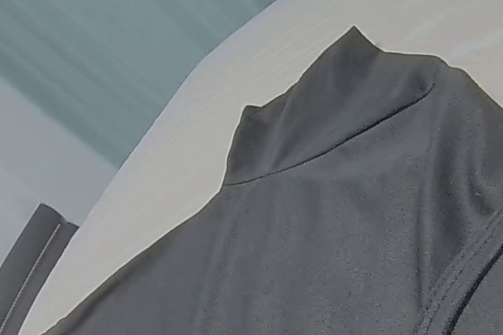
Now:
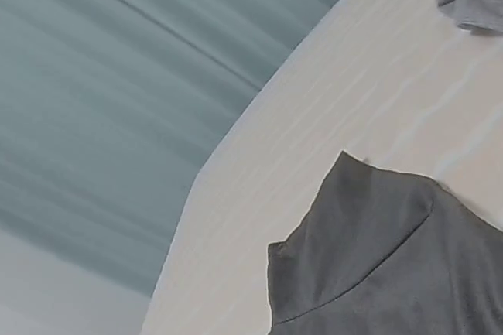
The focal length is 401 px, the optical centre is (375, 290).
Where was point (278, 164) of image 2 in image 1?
[285, 47]
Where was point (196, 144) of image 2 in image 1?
[212, 29]
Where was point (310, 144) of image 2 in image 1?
[326, 30]
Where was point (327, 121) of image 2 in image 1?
[351, 11]
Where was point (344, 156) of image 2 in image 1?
[354, 31]
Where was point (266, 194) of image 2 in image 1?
[263, 72]
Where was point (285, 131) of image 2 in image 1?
[303, 21]
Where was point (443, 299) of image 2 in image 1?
[415, 171]
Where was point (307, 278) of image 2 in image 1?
[274, 144]
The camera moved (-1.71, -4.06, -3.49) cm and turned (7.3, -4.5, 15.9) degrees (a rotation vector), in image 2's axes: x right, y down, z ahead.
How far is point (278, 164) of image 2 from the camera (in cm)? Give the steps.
In image 1: (285, 47)
Lens distortion: too large to triangulate
Depth by eye ≈ 58.9 cm
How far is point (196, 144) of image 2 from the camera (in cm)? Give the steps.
In image 1: (212, 29)
Lens distortion: too large to triangulate
Depth by eye ≈ 164.3 cm
